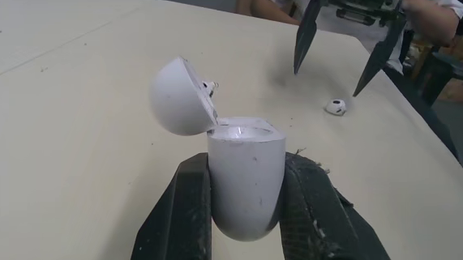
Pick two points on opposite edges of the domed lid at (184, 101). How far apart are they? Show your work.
Actual span ≈ 1.9 cm
Endpoints: (154, 77), (213, 125)
Span in the image = √((213 - 154)² + (125 - 77)²) = 76 px
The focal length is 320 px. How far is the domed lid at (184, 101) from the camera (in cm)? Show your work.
Distance from the camera = focal length × actual span / span in the image = 320 × 1.9 / 76 = 8.0 cm
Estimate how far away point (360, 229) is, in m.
0.063
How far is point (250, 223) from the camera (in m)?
0.077
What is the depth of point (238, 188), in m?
0.075
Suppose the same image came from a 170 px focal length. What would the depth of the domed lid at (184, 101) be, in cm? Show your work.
Distance from the camera = focal length × actual span / span in the image = 170 × 1.9 / 76 = 4.2 cm
